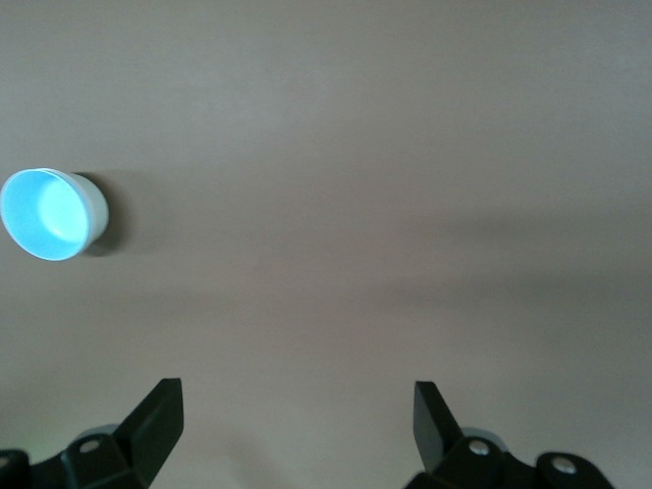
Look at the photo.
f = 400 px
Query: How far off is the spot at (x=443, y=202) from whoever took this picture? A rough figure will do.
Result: I'd say 50 centimetres.
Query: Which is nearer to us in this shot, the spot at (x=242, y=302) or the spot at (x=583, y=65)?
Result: the spot at (x=583, y=65)
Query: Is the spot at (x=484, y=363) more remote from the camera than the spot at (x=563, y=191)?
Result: yep
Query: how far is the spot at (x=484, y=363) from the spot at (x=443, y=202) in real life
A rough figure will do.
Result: Roughly 24 centimetres.
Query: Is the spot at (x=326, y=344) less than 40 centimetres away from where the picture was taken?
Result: nope
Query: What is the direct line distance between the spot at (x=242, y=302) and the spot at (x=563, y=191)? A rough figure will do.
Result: That's roughly 45 centimetres.
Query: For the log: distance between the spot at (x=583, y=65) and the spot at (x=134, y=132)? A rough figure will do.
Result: approx 55 centimetres
